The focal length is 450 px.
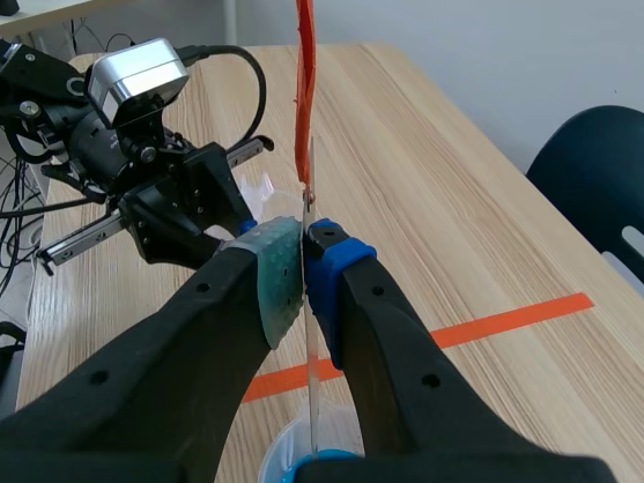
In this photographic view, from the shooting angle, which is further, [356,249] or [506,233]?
[506,233]

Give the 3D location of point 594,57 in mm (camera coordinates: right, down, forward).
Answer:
(561, -379, 880)

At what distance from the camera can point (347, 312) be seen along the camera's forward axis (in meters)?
0.10

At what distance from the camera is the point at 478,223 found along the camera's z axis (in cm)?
54.5

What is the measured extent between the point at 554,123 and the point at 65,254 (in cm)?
104.9

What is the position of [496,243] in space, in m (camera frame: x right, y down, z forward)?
(0.206, 0.002, 0.523)

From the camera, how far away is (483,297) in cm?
46.5

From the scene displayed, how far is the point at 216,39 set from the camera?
1460 millimetres

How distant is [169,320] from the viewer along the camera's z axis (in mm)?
79

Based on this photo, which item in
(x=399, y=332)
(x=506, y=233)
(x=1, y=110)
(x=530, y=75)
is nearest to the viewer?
(x=399, y=332)

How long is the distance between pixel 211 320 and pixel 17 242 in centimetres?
162.6

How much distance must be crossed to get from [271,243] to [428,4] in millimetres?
1109

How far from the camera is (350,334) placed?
9.4 centimetres

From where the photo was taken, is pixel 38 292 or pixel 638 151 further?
pixel 638 151

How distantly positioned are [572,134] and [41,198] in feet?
4.25

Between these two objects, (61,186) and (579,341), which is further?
(61,186)

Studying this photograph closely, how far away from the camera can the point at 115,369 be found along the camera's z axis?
68 mm

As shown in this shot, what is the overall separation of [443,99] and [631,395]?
0.54 m

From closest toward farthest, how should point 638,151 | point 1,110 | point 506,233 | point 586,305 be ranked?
1. point 1,110
2. point 586,305
3. point 506,233
4. point 638,151

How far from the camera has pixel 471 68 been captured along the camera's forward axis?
1055 millimetres

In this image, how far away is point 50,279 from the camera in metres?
0.45

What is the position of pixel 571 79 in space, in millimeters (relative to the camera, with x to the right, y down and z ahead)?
(540, -351, 932)

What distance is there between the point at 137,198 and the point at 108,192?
0.169ft
